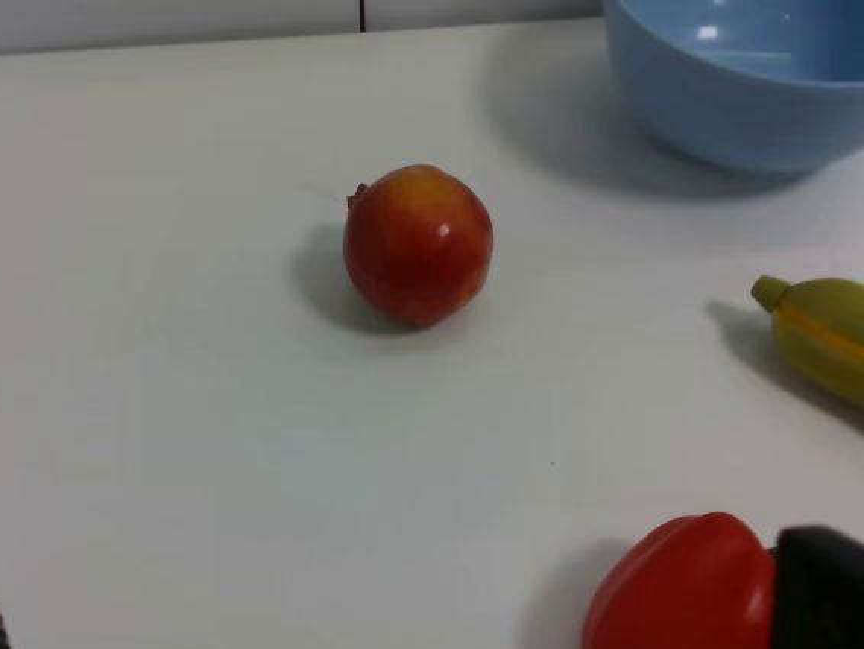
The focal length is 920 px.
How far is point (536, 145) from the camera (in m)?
0.562
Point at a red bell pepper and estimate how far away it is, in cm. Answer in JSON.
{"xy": [679, 616], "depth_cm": 31.0}
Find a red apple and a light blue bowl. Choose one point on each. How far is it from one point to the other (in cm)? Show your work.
Red apple: at (419, 228), depth ≈ 42.5 cm
Light blue bowl: at (750, 84), depth ≈ 43.5 cm
Difference in the image plane ≈ 16.9 cm
Depth difference = 43.5 - 42.5 = 1.0 cm
Distance = √(difference in the image plane² + depth difference²) = √(16.9² + 1.0²) = 16.9 cm
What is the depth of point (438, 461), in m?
0.410
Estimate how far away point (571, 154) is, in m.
0.556
